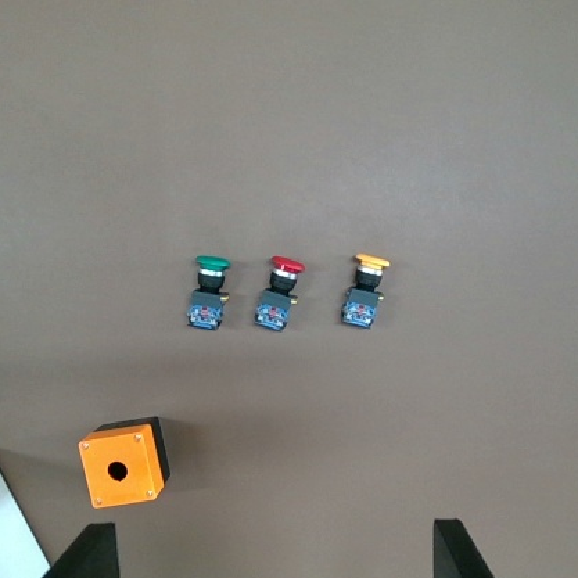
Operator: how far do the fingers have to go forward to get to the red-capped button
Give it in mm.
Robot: 431 millimetres.
